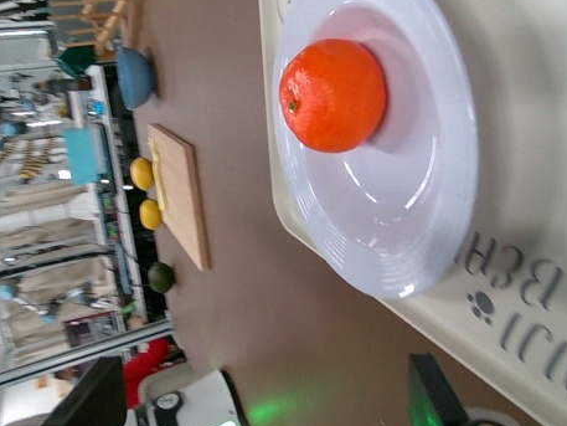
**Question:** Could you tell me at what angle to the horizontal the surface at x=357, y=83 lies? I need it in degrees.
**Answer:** About 80 degrees

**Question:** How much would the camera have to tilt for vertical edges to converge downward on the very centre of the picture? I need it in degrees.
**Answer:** About 67 degrees

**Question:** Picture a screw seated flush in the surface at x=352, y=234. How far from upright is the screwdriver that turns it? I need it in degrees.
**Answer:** About 30 degrees

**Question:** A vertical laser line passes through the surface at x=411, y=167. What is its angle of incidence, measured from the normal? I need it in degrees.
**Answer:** About 3 degrees

